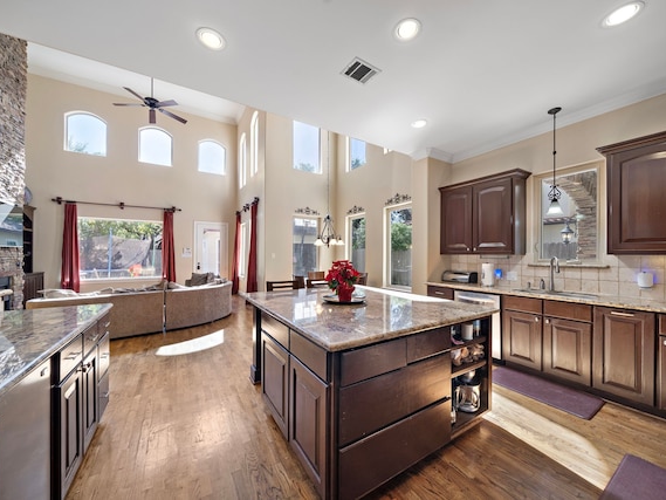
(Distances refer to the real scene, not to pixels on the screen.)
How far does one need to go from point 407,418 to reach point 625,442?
1669mm

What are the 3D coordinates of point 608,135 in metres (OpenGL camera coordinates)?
(2.78, 1.16, -2.67)

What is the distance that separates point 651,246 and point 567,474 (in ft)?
6.55

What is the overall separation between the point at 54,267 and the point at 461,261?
8486mm

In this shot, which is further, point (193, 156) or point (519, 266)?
point (193, 156)

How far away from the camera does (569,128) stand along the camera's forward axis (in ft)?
9.67

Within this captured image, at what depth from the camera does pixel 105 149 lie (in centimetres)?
683

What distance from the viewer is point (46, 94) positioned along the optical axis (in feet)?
20.5

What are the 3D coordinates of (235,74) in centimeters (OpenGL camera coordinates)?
(-80, 145, -229)

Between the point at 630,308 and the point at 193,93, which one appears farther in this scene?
the point at 193,93

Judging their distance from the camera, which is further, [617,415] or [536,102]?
[536,102]

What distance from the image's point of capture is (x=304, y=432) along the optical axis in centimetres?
154

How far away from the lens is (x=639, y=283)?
2411 millimetres

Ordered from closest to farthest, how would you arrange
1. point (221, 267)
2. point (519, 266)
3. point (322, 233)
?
point (519, 266) < point (322, 233) < point (221, 267)

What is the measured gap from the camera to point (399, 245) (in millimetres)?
5232

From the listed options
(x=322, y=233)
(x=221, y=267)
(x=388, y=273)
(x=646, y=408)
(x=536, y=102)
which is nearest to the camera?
(x=646, y=408)

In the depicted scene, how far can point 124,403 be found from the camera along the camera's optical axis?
7.86 ft

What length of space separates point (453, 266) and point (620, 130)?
90.8 inches

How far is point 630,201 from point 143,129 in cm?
934

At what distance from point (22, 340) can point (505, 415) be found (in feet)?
10.1

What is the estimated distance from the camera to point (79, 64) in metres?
6.05

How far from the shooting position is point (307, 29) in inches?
72.1

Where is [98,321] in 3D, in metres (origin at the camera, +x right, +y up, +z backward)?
(-1.59, -0.49, -1.93)
